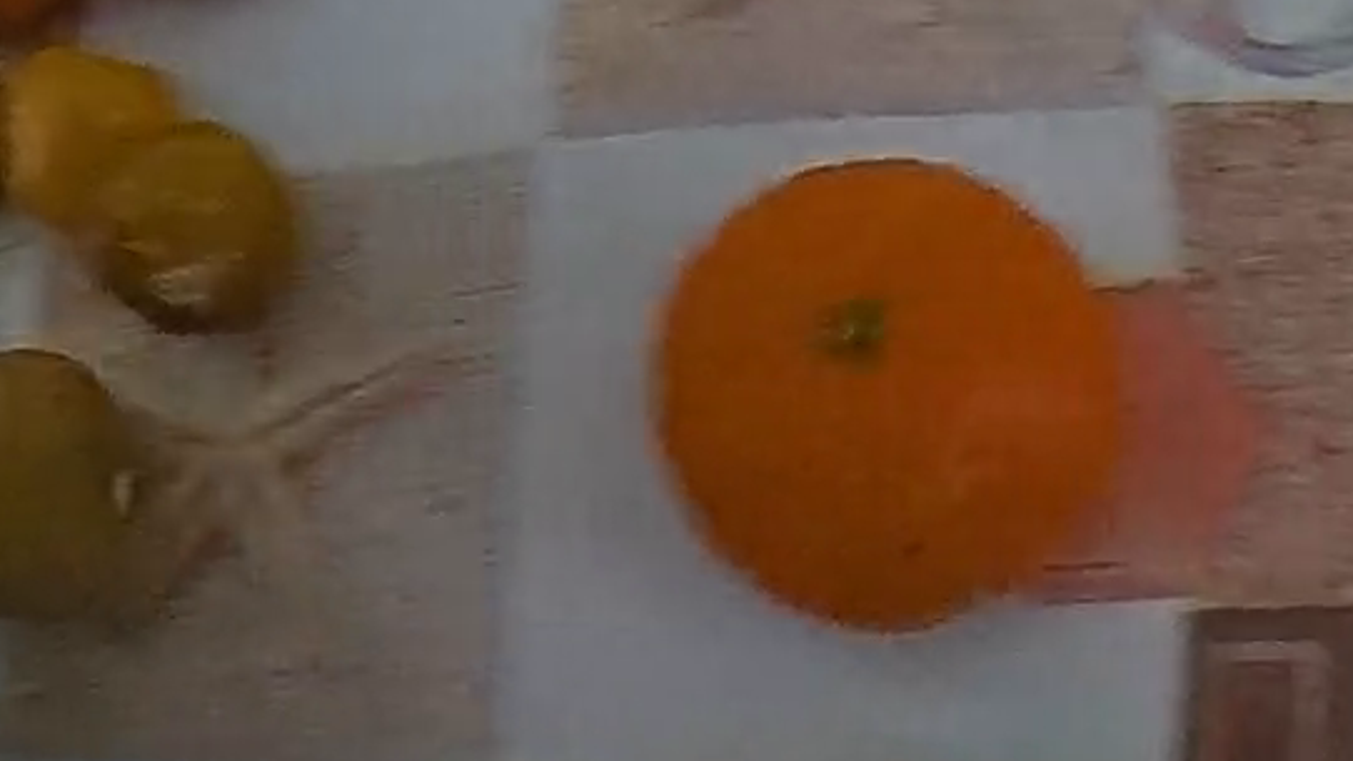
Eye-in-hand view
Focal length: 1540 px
width of the lone orange at pixel x=887, y=395 in scene ... 3.8 centimeters
